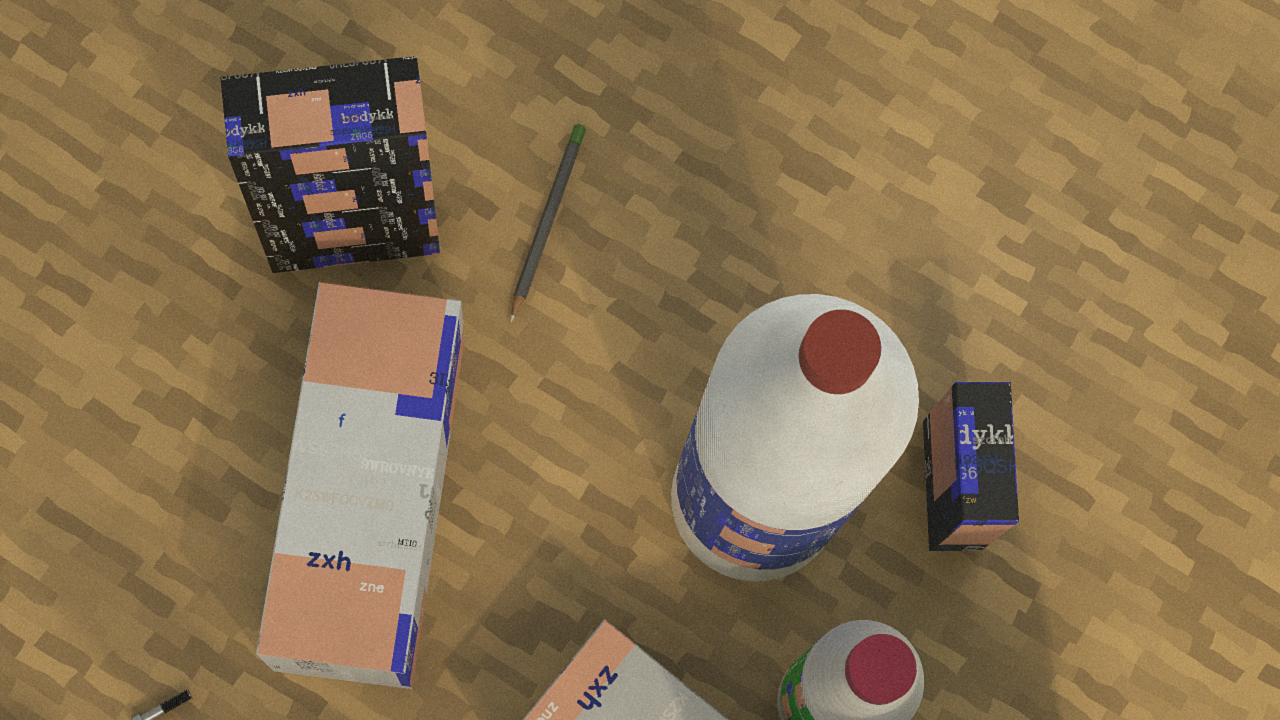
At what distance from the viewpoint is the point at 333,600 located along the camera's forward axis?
101.6cm

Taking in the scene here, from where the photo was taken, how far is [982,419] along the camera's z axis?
1045 mm

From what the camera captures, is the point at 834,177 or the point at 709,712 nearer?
the point at 709,712

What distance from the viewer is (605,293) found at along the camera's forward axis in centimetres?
114.2

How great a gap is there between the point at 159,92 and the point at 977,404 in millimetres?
471

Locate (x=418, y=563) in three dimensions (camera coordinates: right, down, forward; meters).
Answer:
(-0.106, 0.098, 1.023)

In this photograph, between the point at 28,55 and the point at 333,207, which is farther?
the point at 28,55

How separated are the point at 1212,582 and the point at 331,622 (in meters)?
0.460

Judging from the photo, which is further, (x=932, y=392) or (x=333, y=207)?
(x=932, y=392)

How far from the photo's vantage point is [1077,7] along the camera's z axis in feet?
3.934

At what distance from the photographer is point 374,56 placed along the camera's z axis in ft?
3.832

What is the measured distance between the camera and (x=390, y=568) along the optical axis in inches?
40.21

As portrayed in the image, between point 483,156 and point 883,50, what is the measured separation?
9.08 inches

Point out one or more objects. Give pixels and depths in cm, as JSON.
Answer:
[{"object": "pencil", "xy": [547, 218], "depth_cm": 114.3}, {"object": "bottle", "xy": [792, 434], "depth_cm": 85.7}]

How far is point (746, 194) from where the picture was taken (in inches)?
45.67

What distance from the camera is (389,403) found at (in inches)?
41.01

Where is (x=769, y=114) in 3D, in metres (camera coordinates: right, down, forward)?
(0.071, -0.135, 1.172)

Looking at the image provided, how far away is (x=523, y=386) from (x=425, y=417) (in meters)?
0.097
